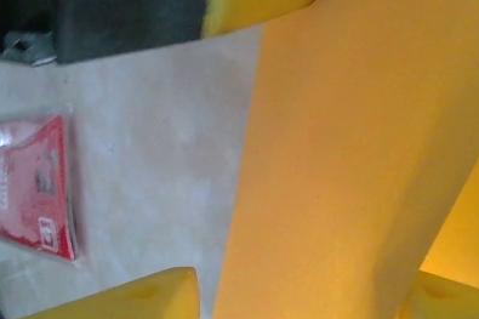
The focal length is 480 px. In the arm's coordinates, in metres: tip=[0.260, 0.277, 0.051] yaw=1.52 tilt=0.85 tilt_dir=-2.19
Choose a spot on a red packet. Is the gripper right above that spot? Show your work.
Red packet: pixel (24, 158)
Going straight down, the gripper lands at: (397, 245)
Offset right in the picture ≈ -0.242 m
Offset up in the picture ≈ 0.003 m
Picture right, in the arm's axes = (cos(yaw), sin(yaw)) = (cos(1.52), sin(1.52)) = (0.051, 0.999)
Picture up, in the arm's axes = (-sin(yaw), cos(yaw)) = (-0.999, 0.051)
Move = offset right × picture right + offset up × picture up = -0.242 × (0.051, 0.999) + 0.003 × (-0.999, 0.051) = (-0.015, -0.242) m
New position = tip + move = (0.260, 0.277) + (-0.015, -0.242) = (0.245, 0.035) m
Distance to move = √((-0.015)² + (-0.242)²) = 0.242 m
Lined up (within 0.02 m)? 0.242 ≥ 0.02, so no
